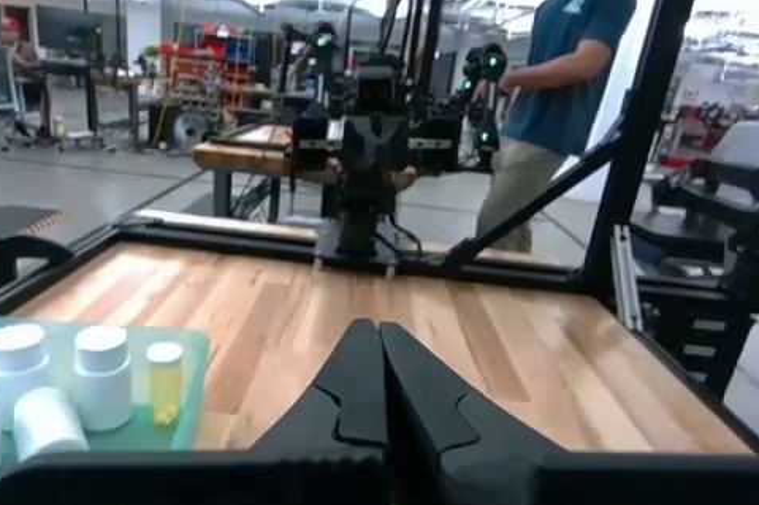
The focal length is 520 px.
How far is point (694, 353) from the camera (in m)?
0.78
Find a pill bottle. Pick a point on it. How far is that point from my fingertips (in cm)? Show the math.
Where the fingertips would meet: at (382, 351), depth ~ 11.0 cm
Pill bottle: at (164, 353), depth ~ 38.7 cm
Forward = object depth - fingertip depth = 38.7 - 11.0 = 27.7 cm
Right of the fingertips ~ -13.9 cm
Down from the fingertips ~ 5.0 cm
Total distance = sqrt(forward**2 + right**2 + down**2) = sqrt(27.7**2 + (-13.9)**2 + 5.0**2) = 31.4 cm
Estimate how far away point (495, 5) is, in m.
3.85
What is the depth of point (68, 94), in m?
5.56
